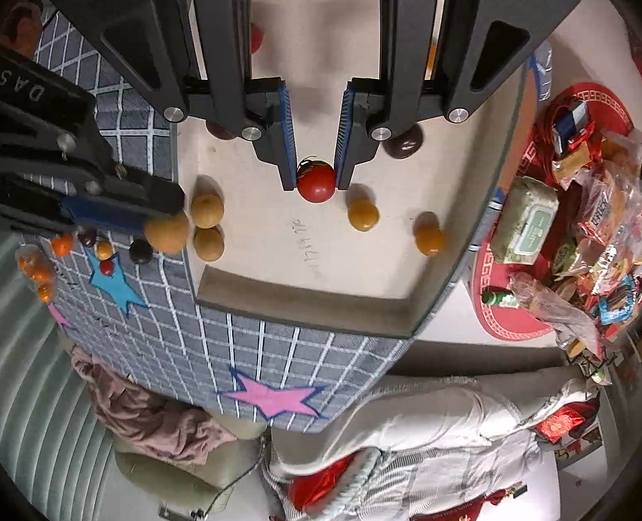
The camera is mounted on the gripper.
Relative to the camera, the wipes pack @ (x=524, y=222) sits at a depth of 12.5 in.
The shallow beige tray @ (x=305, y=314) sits 9.0 in from the camera.
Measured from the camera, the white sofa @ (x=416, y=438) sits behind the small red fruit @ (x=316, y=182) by 29.2 in.
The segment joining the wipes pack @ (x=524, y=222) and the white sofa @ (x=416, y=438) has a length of 39.3 in.
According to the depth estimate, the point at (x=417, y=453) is 43.3 in from the camera.
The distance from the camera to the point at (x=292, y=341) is 11.4 in.
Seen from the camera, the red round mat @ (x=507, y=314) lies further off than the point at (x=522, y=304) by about 3.3 in.
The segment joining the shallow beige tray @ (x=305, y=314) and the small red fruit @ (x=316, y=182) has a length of 5.6 in.
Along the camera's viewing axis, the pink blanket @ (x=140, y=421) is 25.1 in out.
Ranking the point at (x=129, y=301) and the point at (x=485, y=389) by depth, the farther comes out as the point at (x=485, y=389).
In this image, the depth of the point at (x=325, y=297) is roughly 9.3 in.
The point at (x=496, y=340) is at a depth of 45.9 in.
